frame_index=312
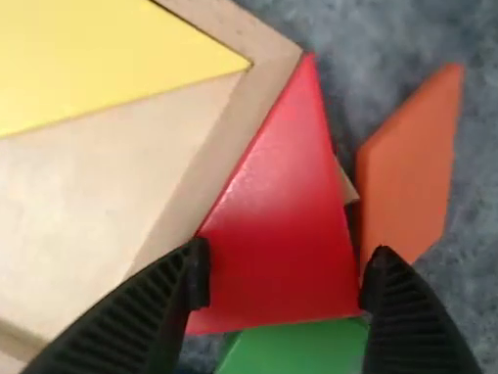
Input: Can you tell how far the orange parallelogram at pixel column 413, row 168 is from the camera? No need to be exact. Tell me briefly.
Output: Maybe 12 centimetres.
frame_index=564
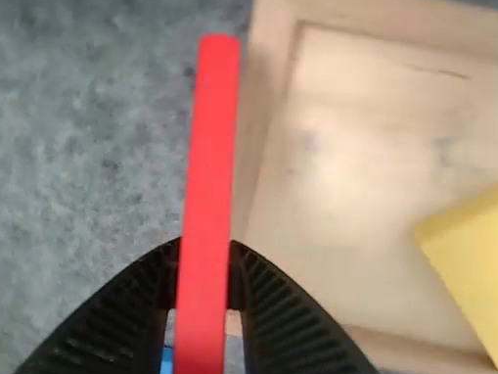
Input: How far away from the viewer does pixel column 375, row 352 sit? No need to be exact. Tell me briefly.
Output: Roughly 17 centimetres.
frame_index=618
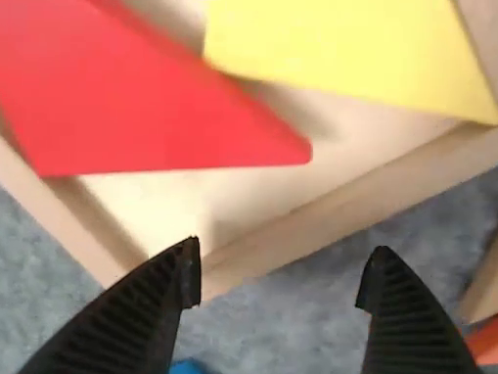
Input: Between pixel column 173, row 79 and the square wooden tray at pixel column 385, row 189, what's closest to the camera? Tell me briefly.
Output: Pretty sure it's pixel column 173, row 79.
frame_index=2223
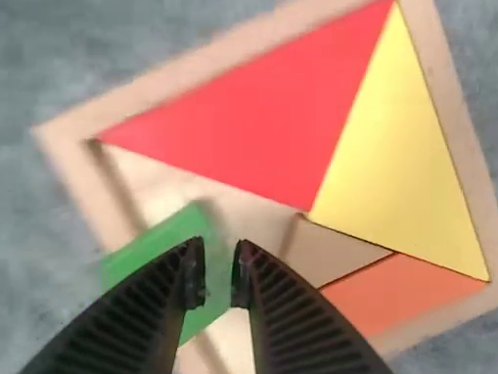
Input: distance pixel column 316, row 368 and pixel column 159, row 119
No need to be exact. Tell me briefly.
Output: 8 centimetres or so.
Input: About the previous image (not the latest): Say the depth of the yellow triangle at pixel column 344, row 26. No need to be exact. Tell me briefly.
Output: Estimated at 10 centimetres.
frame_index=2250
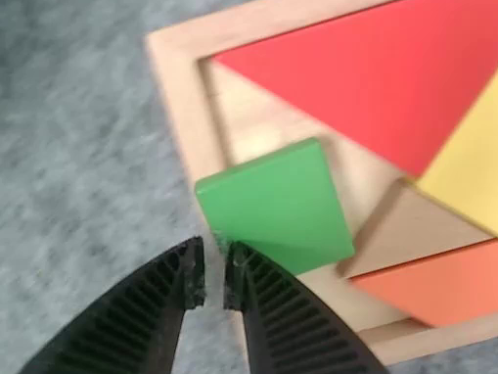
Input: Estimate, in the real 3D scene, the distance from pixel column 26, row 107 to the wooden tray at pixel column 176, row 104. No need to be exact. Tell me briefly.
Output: Somewhere around 4 centimetres.
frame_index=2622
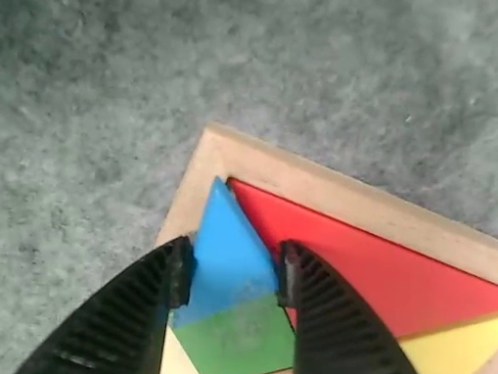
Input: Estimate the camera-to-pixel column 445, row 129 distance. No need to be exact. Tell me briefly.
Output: Its depth is about 12 centimetres.
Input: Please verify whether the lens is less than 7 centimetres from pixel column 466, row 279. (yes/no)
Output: no
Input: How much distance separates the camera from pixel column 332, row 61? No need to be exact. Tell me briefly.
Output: Maybe 11 centimetres.
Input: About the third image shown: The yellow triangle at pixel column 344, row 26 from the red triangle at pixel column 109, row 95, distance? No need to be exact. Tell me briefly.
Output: Roughly 5 centimetres.
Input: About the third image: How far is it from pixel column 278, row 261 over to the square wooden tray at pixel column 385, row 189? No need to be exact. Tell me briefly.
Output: About 4 centimetres apart.
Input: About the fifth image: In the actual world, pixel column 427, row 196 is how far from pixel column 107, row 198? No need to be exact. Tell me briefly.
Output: Around 9 centimetres, point to point.
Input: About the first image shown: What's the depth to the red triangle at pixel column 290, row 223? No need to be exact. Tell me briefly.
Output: It's about 12 centimetres away.
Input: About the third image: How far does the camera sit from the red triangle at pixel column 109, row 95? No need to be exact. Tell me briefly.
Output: Its depth is about 10 centimetres.
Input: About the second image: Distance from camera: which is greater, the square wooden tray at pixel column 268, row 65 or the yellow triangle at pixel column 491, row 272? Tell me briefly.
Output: The yellow triangle, by depth.
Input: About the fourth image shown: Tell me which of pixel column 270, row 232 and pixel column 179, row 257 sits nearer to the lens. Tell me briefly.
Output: Pixel column 179, row 257 is closer.
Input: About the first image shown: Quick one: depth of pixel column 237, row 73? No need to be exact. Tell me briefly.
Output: The camera is 12 centimetres from pixel column 237, row 73.
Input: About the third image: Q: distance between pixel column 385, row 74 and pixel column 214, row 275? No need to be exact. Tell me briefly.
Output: I'd say 7 centimetres.
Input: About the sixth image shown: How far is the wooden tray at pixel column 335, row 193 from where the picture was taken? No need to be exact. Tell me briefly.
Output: Depth: 13 centimetres.
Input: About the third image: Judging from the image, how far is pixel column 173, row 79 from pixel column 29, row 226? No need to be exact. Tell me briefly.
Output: Best guess: 7 centimetres.
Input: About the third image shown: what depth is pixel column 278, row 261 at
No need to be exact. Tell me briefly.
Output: About 13 centimetres.
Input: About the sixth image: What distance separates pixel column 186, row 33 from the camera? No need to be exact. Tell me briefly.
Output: It's roughly 11 centimetres from the lens.
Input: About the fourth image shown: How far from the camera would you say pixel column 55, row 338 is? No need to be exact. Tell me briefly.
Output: About 9 centimetres.
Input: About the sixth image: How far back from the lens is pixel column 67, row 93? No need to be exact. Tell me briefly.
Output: It's about 11 centimetres away.
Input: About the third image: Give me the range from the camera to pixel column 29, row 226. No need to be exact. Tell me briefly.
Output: About 13 centimetres.
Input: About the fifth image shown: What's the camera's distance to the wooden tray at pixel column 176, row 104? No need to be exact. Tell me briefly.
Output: Roughly 12 centimetres.
